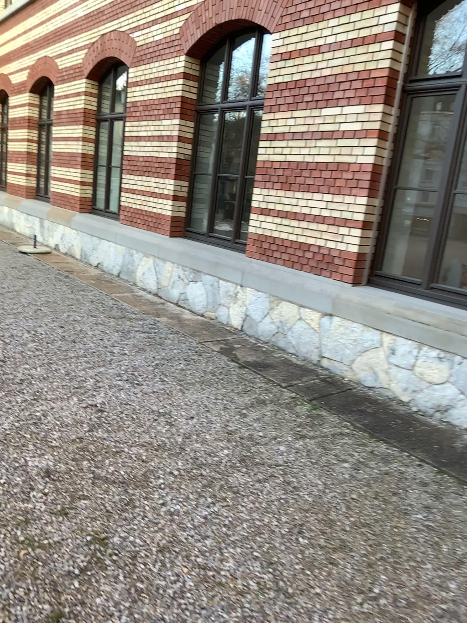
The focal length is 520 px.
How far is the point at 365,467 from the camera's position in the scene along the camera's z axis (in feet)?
10.3

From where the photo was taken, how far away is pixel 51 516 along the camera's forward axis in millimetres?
2379

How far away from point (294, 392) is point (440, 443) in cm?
118

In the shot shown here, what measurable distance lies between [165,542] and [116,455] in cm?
79

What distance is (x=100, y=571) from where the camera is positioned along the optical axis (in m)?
2.09

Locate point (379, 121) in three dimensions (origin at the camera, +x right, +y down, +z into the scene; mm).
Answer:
(1266, -1577, 4457)

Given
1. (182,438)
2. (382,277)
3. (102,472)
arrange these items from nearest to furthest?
1. (102,472)
2. (182,438)
3. (382,277)

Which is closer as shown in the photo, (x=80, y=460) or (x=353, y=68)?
(x=80, y=460)

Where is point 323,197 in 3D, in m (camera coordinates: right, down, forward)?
(0.86, -1.02, 4.89)

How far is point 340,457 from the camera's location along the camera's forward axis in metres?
3.25

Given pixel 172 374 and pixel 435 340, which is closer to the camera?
pixel 435 340

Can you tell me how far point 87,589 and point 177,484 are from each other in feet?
2.68

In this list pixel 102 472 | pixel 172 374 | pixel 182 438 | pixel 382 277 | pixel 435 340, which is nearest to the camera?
pixel 102 472

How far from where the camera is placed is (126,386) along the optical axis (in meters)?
3.95

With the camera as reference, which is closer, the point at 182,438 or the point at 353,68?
the point at 182,438

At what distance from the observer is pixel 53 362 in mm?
4273

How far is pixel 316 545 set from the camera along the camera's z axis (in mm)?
2406

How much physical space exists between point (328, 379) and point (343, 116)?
236 centimetres

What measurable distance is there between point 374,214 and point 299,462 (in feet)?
7.99

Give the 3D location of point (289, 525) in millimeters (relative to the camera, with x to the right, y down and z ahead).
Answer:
(277, 1077, 2520)

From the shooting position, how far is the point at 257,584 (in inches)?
83.9

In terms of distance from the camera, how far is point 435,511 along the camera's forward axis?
2.76m

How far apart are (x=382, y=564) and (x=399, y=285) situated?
8.98 ft
